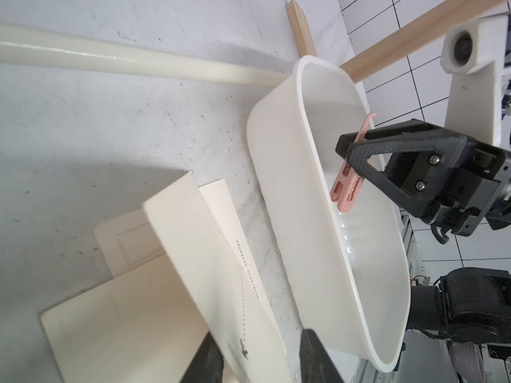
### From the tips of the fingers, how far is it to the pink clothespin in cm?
15.8 cm

